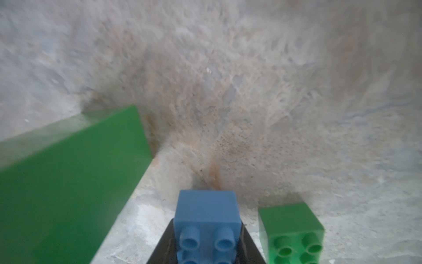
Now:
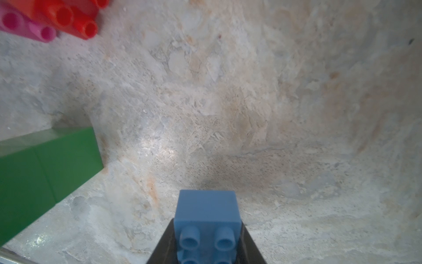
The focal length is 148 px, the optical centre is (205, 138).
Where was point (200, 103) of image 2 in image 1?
[294, 45]
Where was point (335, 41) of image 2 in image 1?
out of view
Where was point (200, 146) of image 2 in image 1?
[286, 114]
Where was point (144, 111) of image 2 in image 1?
[208, 70]
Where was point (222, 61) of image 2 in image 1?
out of view
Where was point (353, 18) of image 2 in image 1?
out of view
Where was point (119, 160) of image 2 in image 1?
[173, 146]
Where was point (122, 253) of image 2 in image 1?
hidden
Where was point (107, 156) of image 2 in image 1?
[157, 143]
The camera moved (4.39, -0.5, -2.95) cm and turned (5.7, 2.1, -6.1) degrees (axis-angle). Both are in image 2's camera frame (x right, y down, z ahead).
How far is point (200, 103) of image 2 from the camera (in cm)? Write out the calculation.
In image 1: (294, 45)
Lens distortion: small, but non-square pixels can throw off triangulation
Depth ≈ 10.0 cm
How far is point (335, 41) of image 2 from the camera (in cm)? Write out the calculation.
In image 1: out of view, so can't triangulate
Depth ≈ 8.8 cm
